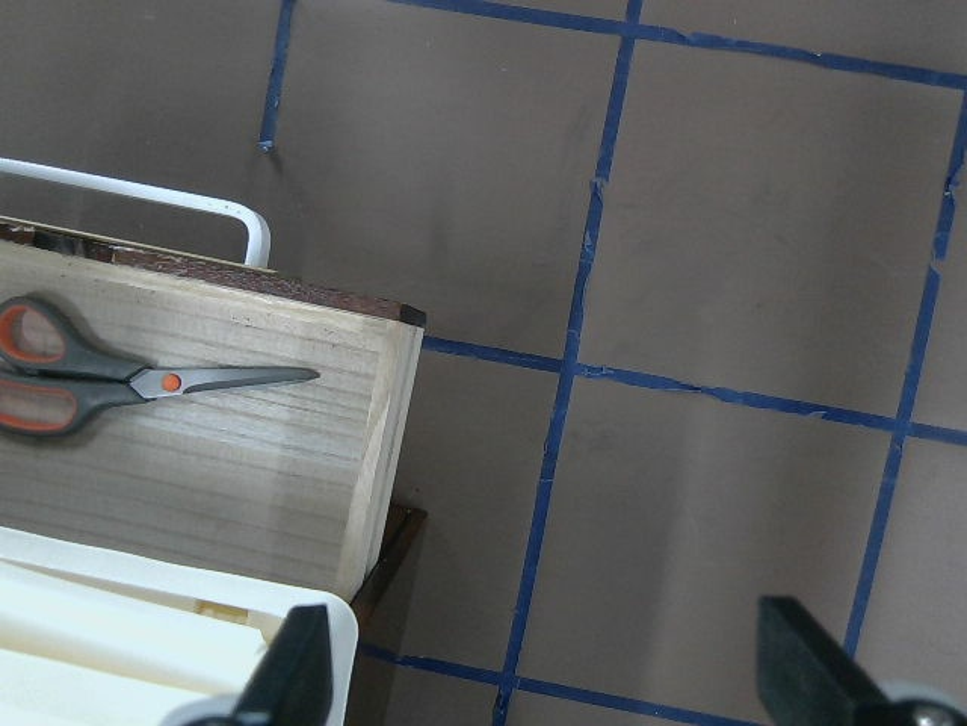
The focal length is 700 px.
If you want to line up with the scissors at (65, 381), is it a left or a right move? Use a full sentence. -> To reach the scissors at (65, 381), the hand has to go left.
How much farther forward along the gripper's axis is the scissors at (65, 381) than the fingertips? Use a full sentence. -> The forward distance from the fingertips along the approach axis to the scissors at (65, 381) is 24 centimetres.
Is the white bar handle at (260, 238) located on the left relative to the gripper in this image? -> Yes.
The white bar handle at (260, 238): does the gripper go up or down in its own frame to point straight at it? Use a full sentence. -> To aim directly at the white bar handle at (260, 238), the end effector must shift, in its own frame, up.
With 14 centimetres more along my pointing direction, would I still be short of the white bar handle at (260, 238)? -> Yes.
